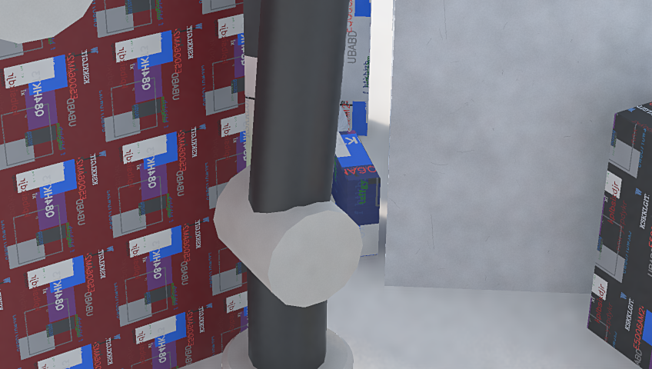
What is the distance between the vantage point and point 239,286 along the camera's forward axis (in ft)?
3.11

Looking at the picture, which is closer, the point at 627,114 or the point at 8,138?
the point at 8,138

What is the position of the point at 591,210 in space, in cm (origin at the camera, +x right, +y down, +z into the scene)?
(19.4, 1.9, 99.9)

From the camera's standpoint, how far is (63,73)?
0.80 m

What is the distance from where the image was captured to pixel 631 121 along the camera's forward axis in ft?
2.95

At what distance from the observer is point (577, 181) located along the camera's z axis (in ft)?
3.24

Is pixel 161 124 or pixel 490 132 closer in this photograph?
pixel 161 124

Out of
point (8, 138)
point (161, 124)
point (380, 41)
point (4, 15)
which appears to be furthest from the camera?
point (380, 41)

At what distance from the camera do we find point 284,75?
0.79 metres

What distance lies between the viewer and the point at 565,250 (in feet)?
3.34

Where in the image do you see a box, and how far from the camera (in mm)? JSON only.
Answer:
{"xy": [357, 188], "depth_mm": 1044}

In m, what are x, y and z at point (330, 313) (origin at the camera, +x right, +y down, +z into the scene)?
(0.003, 0.095, 1.009)

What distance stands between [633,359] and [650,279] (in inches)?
2.73

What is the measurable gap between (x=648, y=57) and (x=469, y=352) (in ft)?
0.79

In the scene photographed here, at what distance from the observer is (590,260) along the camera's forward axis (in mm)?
1021

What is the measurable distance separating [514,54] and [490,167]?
9.0cm

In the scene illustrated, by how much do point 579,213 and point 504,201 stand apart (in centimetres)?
5.6

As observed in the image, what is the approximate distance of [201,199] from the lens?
2.939ft
